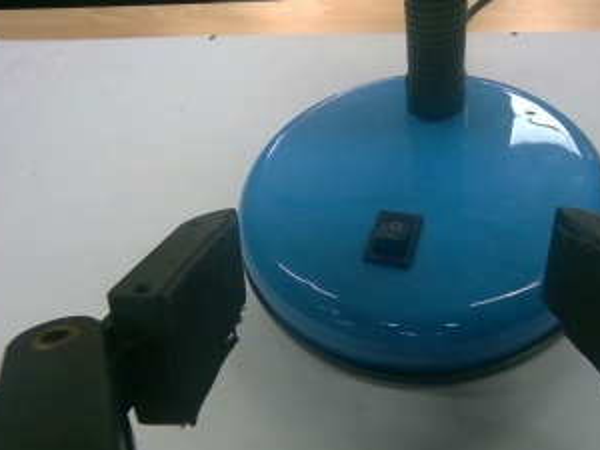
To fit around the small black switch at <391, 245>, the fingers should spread 14 millimetres.
